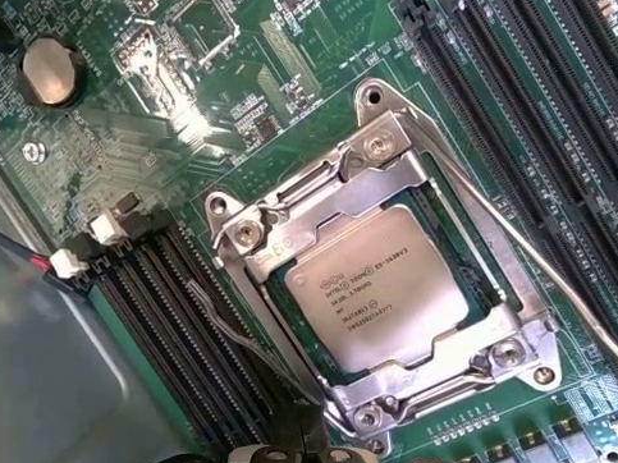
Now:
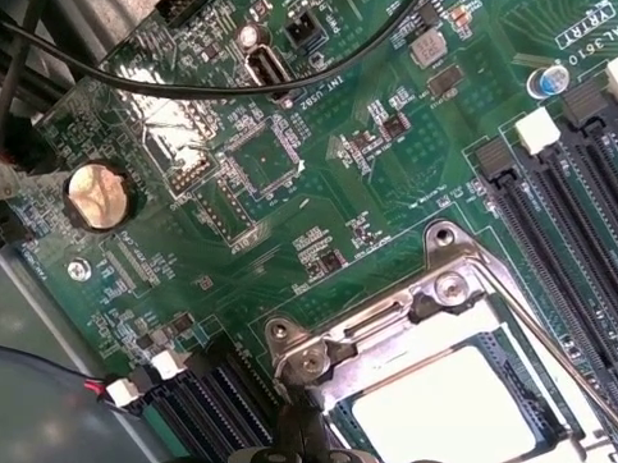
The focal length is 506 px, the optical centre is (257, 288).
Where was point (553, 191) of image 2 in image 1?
[477, 39]
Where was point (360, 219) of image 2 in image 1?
[293, 83]
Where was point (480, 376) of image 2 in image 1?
[410, 237]
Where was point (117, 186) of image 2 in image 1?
[66, 58]
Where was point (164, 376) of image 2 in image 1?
[102, 242]
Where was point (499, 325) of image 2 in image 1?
[427, 182]
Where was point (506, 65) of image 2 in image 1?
out of view
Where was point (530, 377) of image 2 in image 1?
[464, 243]
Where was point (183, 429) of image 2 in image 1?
[129, 314]
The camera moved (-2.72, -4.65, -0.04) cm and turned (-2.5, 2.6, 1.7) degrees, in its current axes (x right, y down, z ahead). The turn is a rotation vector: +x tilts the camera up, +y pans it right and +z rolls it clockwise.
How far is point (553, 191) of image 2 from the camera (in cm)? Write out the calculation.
Match in image 1: (477, 39)
Lens distortion: small
Without the rotation = (477, 39) rotated by (2.5, -2.6, -1.7) degrees = (447, 10)
Parallax in y = 10 - 191 = -181 px
Pixels from centre = 10 - 288 = -278 px
Depth = (focal length * move down - pixels from centre * move ahead) / parallax = (506 * (-4.65) - (-278) * (-0.04)) / (-181) = (-2352.9 - 11.12) / (-181) = -2364.02 / (-181) = 13.1 cm
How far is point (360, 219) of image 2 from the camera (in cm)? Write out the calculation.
Match in image 1: (293, 83)
Lens distortion: small
Without the rotation = (293, 83) rotated by (2.5, -2.6, -1.7) degrees = (264, 57)
Parallax in y = 57 - 219 = -162 px
Pixels from centre = 57 - 288 = -231 px
Depth = (focal length * move down - pixels from centre * move ahead) / parallax = (506 * (-4.65) - (-231) * (-0.04)) / (-162) = (-2352.9 - 9.24) / (-162) = -2362.14 / (-162) = 14.6 cm
